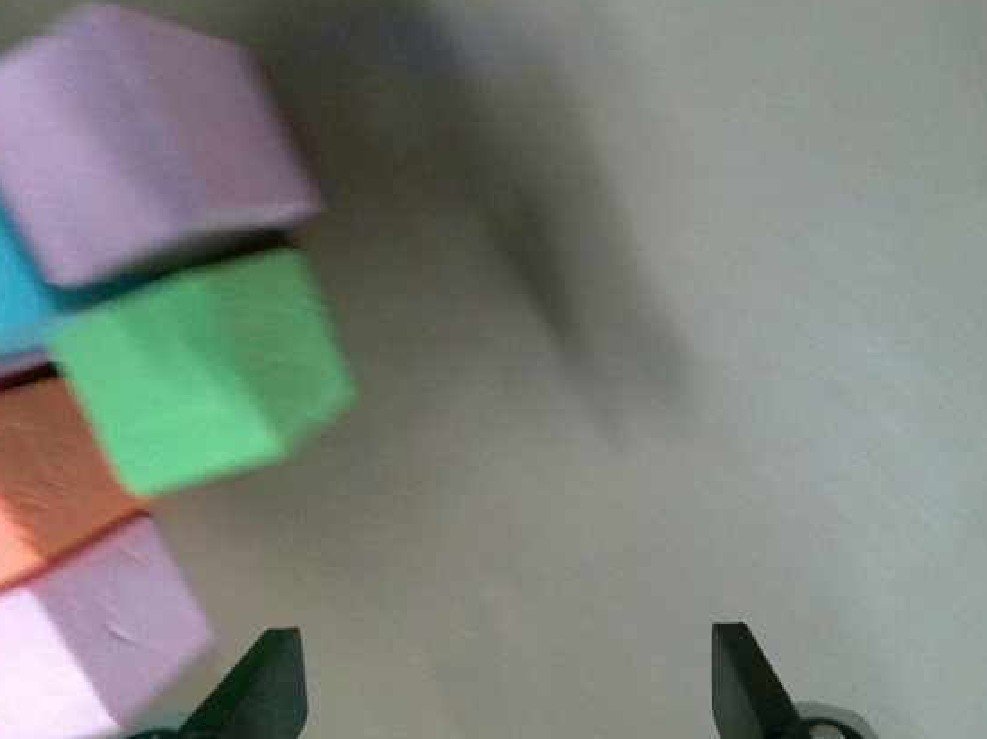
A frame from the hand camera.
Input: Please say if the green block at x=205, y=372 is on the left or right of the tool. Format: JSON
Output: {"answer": "left"}
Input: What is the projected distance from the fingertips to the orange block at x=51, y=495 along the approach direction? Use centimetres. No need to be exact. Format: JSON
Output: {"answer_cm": 9}
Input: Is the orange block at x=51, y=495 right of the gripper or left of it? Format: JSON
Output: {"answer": "left"}
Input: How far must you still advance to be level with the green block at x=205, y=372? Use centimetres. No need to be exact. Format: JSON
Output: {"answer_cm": 5}
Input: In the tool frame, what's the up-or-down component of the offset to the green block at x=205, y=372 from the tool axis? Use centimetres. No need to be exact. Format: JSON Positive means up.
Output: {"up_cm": 6}
